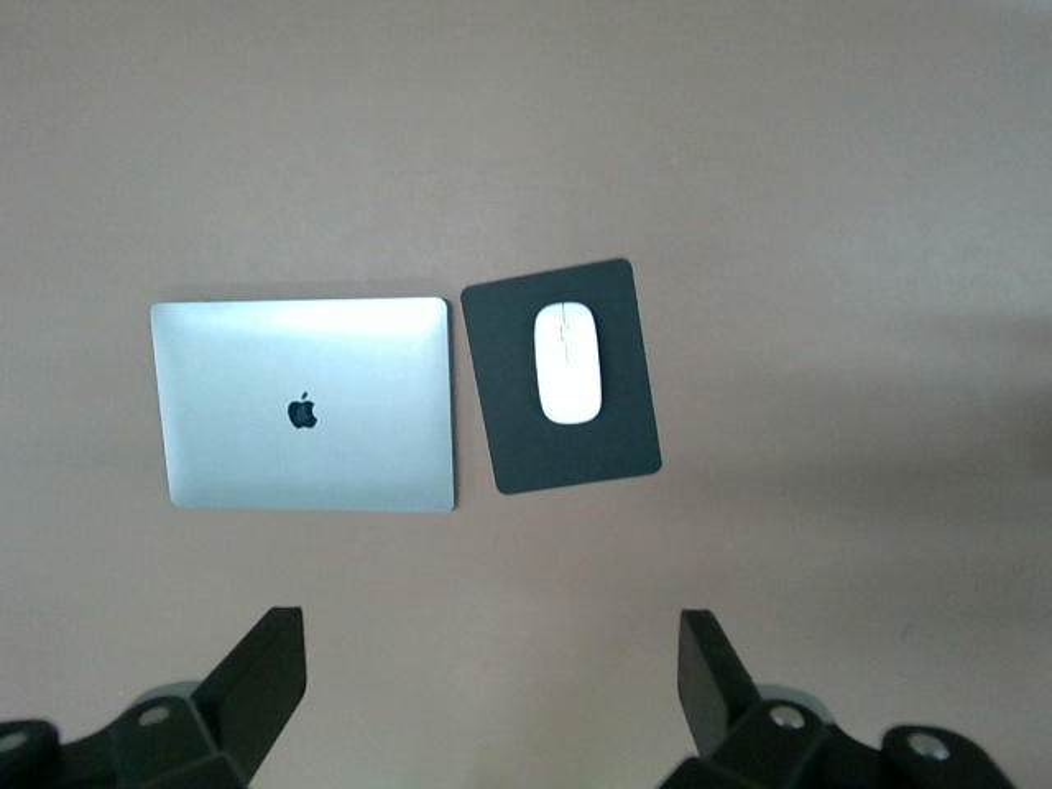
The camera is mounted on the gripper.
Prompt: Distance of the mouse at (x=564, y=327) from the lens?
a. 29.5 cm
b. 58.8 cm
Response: b

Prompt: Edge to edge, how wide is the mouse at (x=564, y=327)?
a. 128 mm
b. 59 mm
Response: b

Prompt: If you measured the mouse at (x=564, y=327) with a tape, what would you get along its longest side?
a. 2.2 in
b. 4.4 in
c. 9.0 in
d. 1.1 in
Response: b

